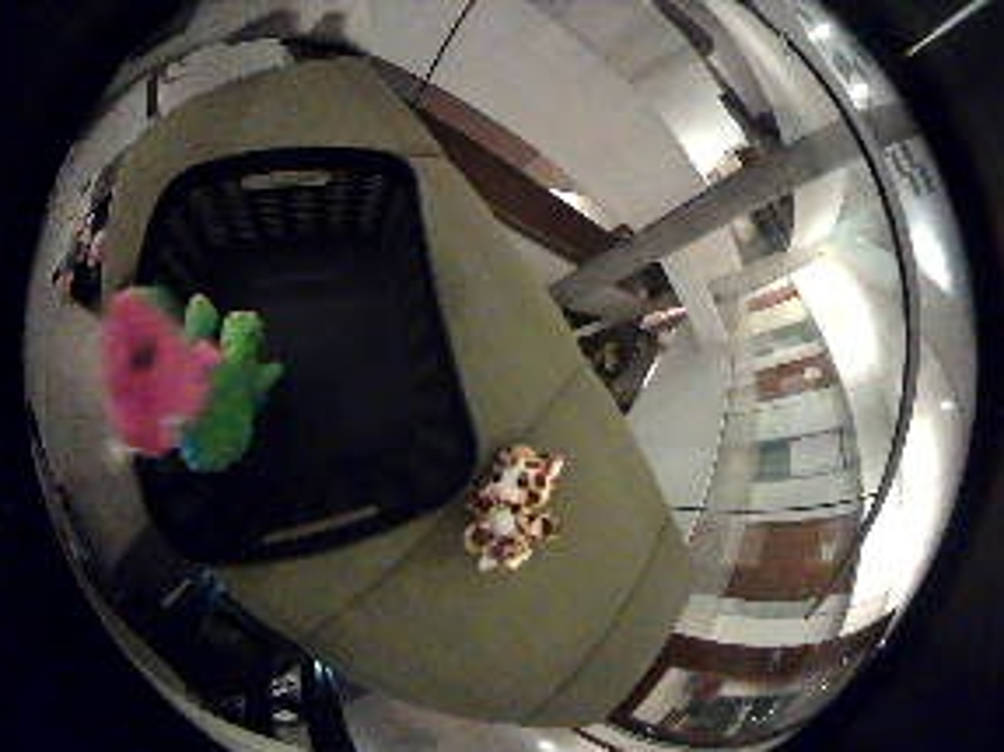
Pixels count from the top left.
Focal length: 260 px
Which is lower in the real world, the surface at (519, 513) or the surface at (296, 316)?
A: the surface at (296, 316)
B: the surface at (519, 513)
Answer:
A
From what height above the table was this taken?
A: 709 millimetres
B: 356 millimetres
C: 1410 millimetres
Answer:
B
